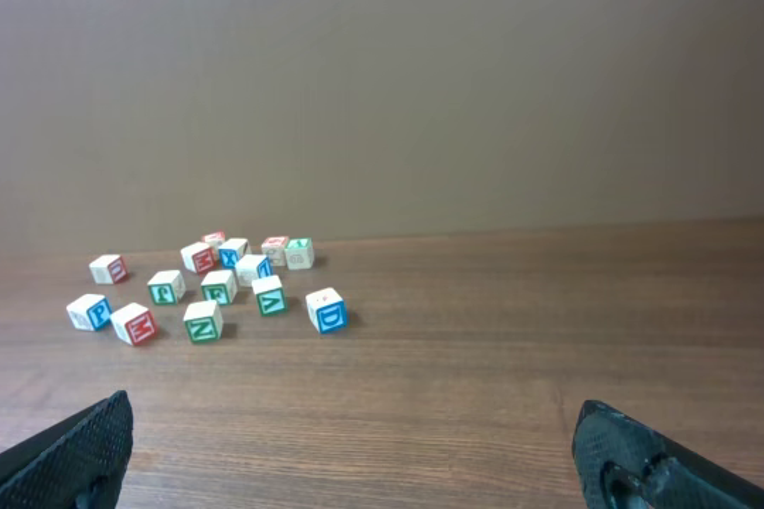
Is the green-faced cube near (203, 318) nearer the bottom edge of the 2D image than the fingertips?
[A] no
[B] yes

[A]

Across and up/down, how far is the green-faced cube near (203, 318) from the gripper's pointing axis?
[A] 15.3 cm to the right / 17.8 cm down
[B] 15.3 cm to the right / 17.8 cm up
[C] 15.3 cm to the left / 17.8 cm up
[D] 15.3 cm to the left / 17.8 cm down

[D]

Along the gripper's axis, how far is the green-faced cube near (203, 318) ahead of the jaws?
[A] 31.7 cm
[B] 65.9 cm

[A]

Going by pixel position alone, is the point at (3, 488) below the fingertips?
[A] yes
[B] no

[A]

